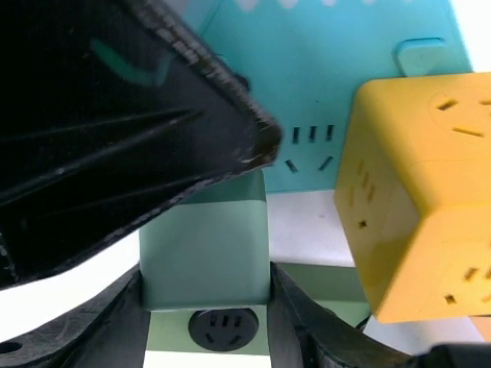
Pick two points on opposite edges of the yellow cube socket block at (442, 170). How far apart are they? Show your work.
Real size ≈ 7.9 cm
Edges: (437, 76), (450, 315)
Size in the image = √((450 − 437)² + (315 − 76)²) = 239 px
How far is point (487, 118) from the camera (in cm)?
11.7
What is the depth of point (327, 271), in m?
0.23
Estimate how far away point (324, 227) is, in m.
0.22
